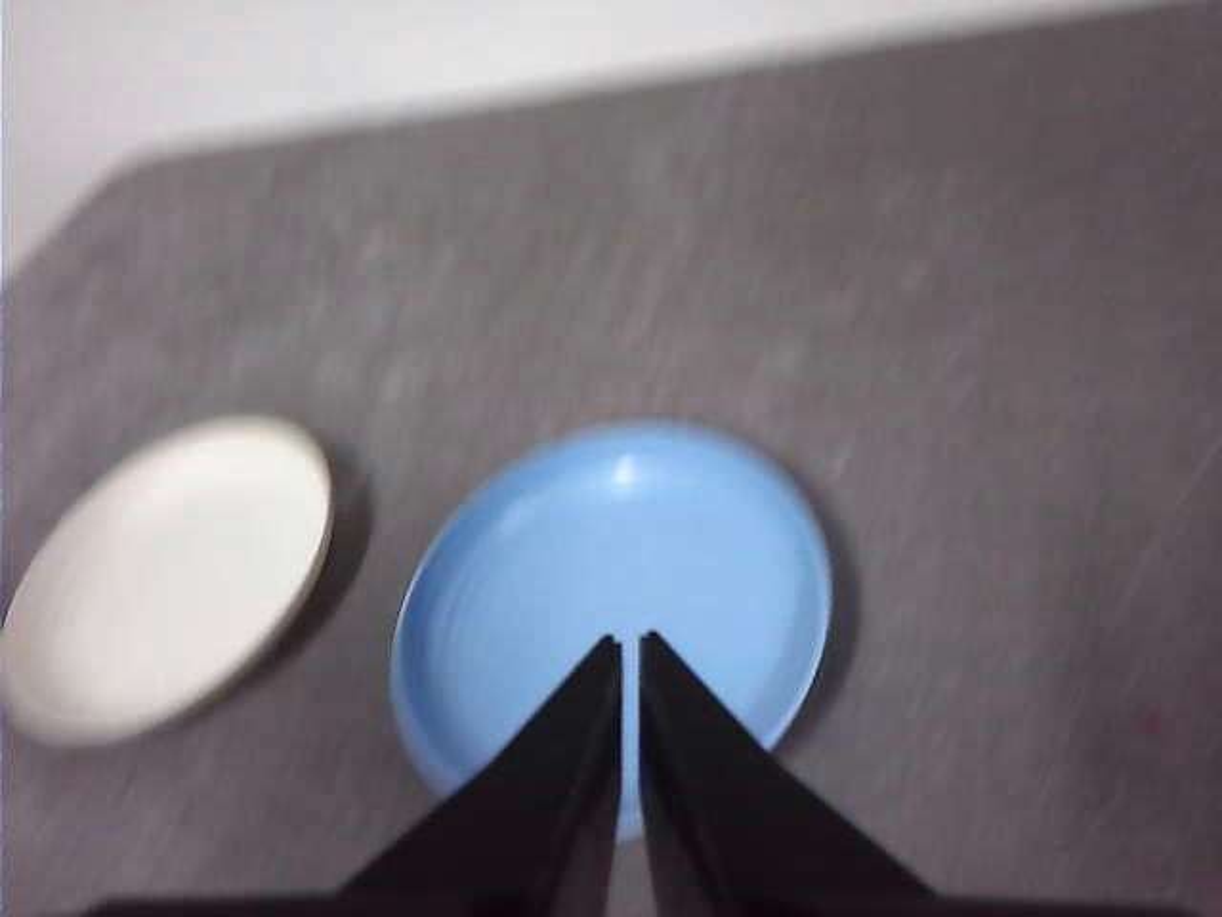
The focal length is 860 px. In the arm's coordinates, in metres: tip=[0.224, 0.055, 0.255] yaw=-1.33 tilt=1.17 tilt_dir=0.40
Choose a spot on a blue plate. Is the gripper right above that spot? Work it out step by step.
Blue plate: at (611, 572)
Spot straight below the gripper: below the picture
Gap right in the picture ≈ -0.083 m
Gap up in the picture ≈ 0.184 m
Picture right, in the arm's axes = (cos(yaw), sin(yaw)) = (cos(-1.33), sin(-1.33)) = (0.238, -0.971)
Picture up, in the arm's axes = (-sin(yaw), cos(yaw)) = (0.971, 0.238)
Move = gap right × picture right + gap up × picture up = -0.083 × (0.238, -0.971) + 0.184 × (0.971, 0.238) = (0.159, 0.124) m
New position = tip + move = (0.224, 0.055) + (0.159, 0.124) = (0.383, 0.179) m
Distance to move = √(0.159² + 0.124²) = 0.202 m
Lined up (within 0.02 m)? 0.202 ≥ 0.02, so no
